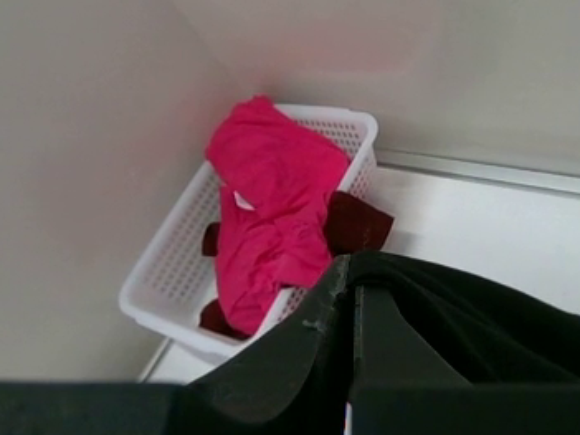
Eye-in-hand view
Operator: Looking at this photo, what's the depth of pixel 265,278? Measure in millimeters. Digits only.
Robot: 769
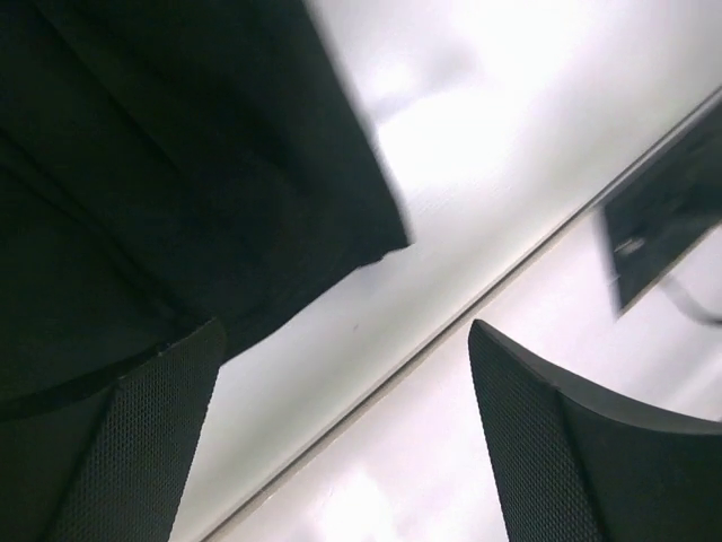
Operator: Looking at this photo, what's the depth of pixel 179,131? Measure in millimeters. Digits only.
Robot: 206
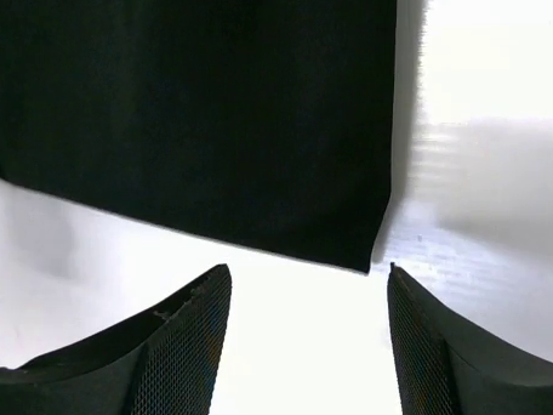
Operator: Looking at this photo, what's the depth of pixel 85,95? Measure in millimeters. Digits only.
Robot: 228
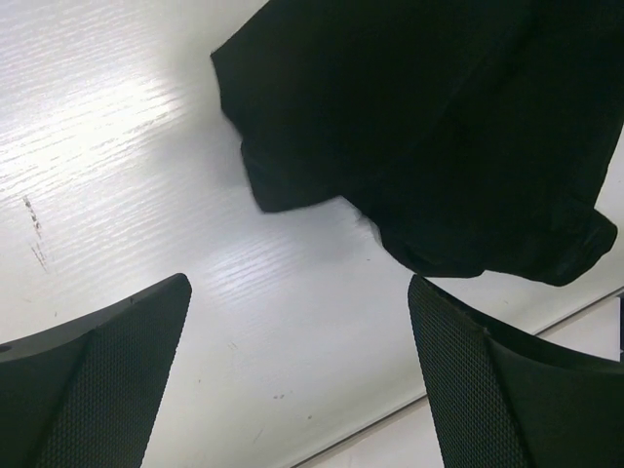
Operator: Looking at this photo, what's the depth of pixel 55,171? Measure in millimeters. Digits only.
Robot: 221
